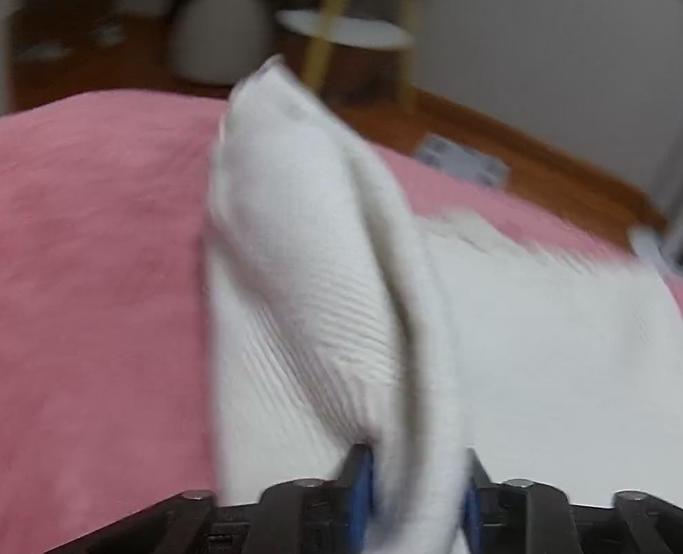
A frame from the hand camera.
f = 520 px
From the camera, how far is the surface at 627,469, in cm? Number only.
23.1
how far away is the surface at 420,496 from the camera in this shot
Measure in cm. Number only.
12.3
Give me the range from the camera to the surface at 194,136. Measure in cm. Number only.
39.3
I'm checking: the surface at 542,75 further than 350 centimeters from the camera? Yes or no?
No
